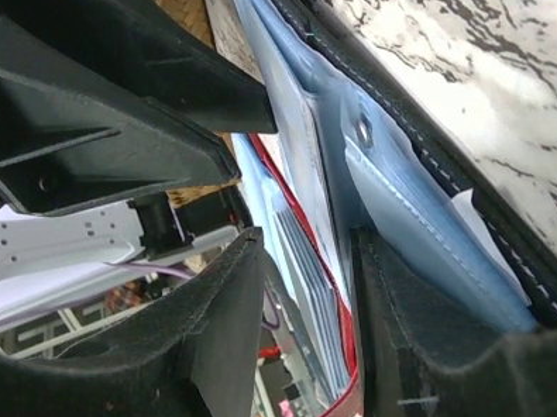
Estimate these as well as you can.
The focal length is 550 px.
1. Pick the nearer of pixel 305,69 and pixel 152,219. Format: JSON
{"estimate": "pixel 305,69"}
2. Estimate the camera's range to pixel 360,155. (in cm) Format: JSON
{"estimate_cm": 11.1}
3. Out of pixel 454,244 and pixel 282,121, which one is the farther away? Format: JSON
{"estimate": "pixel 282,121"}
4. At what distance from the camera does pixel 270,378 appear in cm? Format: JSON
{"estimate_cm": 276.3}
